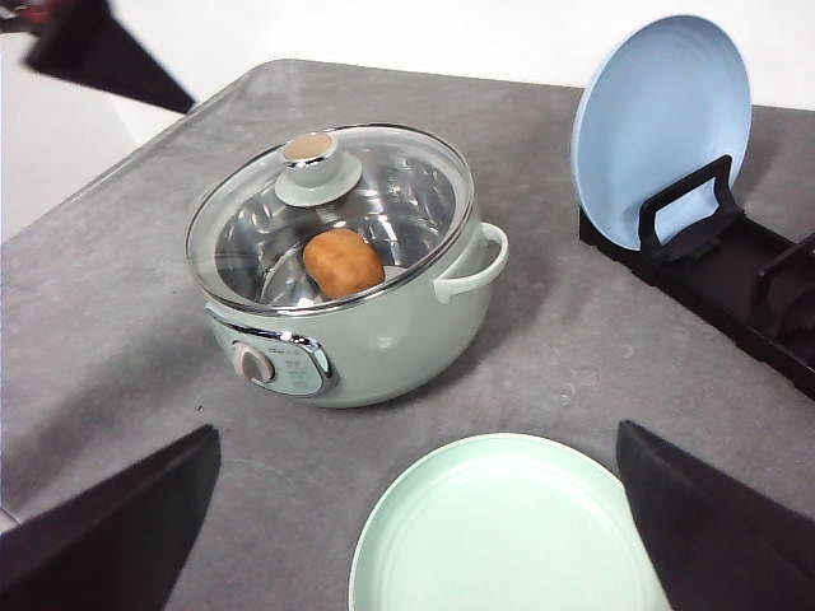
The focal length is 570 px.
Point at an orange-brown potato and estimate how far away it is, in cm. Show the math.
Position in the image: (338, 257)
Edges: (312, 277), (371, 247)
Apparent span = √((371 − 312)² + (277 − 247)²) = 66 px
Actual span ≈ 5.9 cm
Depth = focal length × actual span / apparent span = 570 × 5.9 / 66 = 51.0 cm
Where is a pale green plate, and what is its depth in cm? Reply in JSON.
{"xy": [504, 521], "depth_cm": 40.2}
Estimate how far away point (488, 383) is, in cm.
49.3
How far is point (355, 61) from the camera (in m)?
0.989
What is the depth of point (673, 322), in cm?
50.1
